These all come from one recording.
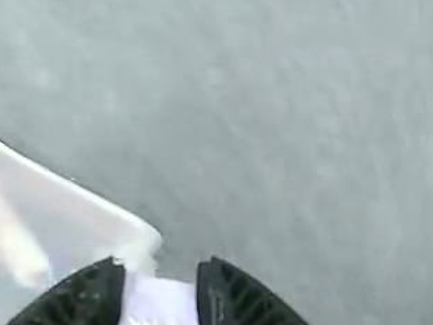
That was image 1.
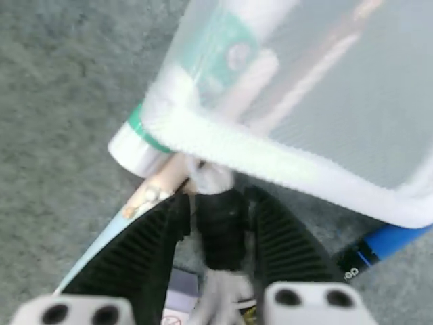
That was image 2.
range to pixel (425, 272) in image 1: 32.4 cm
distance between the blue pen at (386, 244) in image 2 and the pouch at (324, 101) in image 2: 6.7 cm
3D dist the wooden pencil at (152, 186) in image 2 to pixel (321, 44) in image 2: 8.0 cm
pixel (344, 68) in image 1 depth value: 33.7 cm
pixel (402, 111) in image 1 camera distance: 33.8 cm
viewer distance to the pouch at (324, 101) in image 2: 11.5 cm
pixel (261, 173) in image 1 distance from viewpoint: 32.0 cm
